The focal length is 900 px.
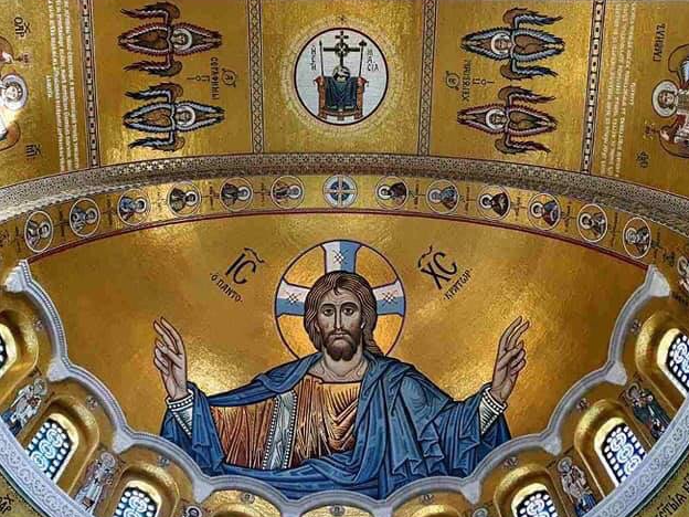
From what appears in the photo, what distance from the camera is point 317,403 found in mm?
16109

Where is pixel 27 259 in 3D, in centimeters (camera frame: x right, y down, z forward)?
(-488, 1, 1375)

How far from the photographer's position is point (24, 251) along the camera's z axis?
1366 cm

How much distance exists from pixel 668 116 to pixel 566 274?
3.02m

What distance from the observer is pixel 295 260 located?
16.0 meters

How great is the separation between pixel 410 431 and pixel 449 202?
4.10m

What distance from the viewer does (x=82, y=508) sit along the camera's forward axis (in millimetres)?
13722

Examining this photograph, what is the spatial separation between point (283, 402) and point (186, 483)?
2.18m

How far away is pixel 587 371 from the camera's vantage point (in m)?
14.8

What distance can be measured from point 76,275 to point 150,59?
3.69 meters

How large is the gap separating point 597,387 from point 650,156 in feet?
12.5

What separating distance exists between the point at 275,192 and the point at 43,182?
385 centimetres

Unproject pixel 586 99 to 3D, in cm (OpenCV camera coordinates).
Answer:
(380, -248, 1416)

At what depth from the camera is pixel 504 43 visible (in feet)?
46.8

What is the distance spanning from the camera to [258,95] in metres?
15.1

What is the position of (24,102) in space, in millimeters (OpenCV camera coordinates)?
(-4817, -2353, 13507)

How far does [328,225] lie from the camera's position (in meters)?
15.9

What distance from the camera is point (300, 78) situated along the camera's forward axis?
1514 centimetres
